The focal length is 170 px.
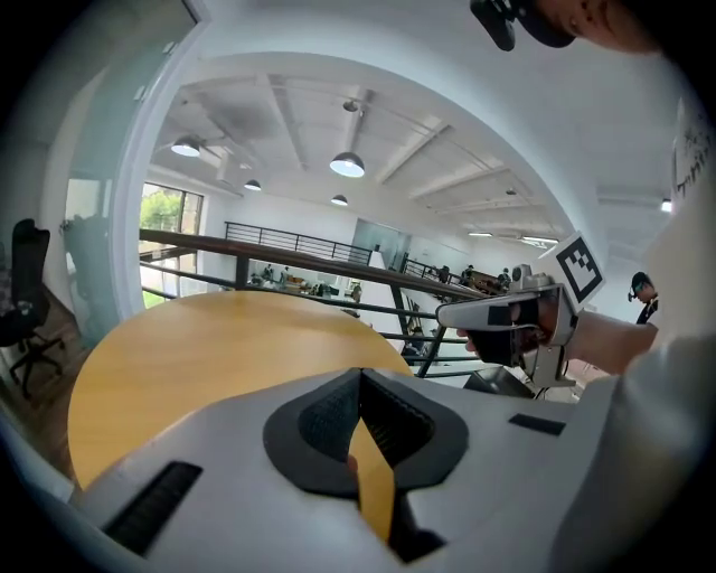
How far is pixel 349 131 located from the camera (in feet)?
9.522

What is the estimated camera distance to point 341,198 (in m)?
4.969

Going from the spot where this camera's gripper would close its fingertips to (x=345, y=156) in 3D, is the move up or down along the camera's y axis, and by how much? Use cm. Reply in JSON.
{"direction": "up", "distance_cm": 181.5}

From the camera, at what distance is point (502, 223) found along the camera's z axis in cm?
467.6

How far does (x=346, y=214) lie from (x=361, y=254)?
171.4 cm

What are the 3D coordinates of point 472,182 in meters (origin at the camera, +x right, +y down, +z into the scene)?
(3.093, -2.689, 3.589)

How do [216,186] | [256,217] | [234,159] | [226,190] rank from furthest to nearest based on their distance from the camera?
[256,217]
[226,190]
[216,186]
[234,159]

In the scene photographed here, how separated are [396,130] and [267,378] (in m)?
4.538

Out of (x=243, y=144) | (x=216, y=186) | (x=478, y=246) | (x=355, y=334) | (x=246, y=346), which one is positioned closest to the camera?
(x=246, y=346)

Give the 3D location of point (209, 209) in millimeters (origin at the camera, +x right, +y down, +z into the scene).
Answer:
(-4963, -2474, 4314)

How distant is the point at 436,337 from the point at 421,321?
4.505 m

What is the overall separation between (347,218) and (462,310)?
6.635 m

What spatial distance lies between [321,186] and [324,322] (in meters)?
6.392

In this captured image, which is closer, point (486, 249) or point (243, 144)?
point (243, 144)

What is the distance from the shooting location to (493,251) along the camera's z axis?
5.709m

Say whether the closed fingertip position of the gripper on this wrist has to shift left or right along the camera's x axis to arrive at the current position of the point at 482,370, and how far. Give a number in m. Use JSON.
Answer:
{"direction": "right", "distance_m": 0.922}

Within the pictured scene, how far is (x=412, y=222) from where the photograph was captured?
6.516 m

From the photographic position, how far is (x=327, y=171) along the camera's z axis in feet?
18.112

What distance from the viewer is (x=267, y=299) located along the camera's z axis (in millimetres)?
769

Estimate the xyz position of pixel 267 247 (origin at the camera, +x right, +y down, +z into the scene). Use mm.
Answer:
(-473, -187, 822)

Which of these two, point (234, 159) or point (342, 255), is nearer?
point (234, 159)

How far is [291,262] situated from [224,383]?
2.126ft

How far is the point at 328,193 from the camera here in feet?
19.139

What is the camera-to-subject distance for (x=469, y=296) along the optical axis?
1.078 metres

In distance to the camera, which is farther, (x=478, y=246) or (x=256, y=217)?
(x=478, y=246)

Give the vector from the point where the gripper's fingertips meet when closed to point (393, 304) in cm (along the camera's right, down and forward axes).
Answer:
(101.0, 56.4, 454.8)

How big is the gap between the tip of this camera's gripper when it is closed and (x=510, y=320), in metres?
0.153
